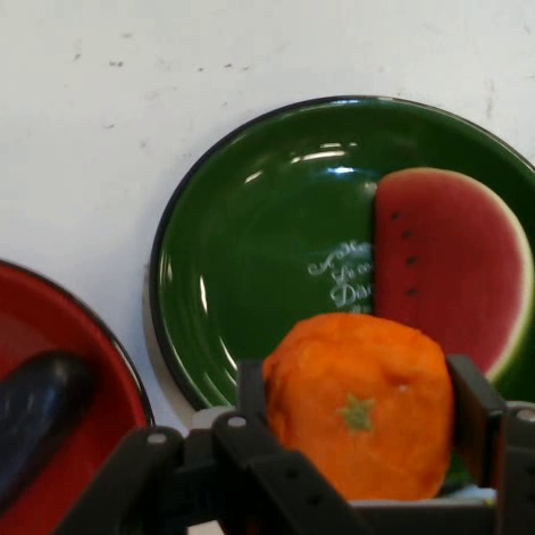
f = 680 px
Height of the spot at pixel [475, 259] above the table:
5 cm
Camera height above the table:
35 cm
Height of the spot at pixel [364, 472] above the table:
19 cm
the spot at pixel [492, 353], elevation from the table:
5 cm
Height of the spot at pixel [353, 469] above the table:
19 cm
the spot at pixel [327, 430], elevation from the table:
19 cm
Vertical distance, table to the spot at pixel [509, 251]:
6 cm
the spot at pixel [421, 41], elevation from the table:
0 cm
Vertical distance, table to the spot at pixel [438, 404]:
19 cm
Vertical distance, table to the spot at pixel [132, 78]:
0 cm
